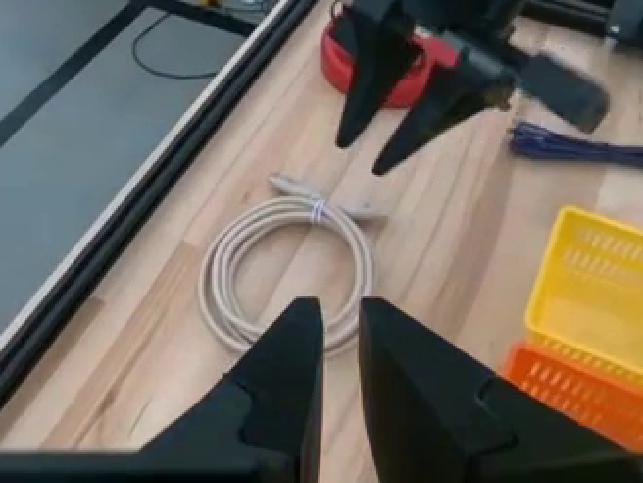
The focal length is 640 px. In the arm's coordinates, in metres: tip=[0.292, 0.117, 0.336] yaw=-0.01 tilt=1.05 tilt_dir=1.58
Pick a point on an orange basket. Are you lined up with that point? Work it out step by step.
Orange basket: pixel (640, 421)
Going straight down, the gripper lands: below the image
Offset right in the image: about 0.204 m
Offset up in the image: about 0.108 m
Image right, in the arm's axes = (cos(yaw), sin(yaw)) = (cos(-0.01), sin(-0.01)) = (1.000, -0.010)
Image up, in the arm's axes = (-sin(yaw), cos(yaw)) = (0.010, 1.000)
Move = offset right * image right + offset up * image up = 0.204 * (1.000, -0.010) + 0.108 * (0.010, 1.000) = (0.205, 0.106) m
Target = tip + move = (0.292, 0.117) + (0.205, 0.106) = (0.497, 0.223) m
Length of the move = sqrt(0.205^2 + 0.106^2) = 0.231 m
Lined up (within 0.02 m)? 0.231 >= 0.02, so no
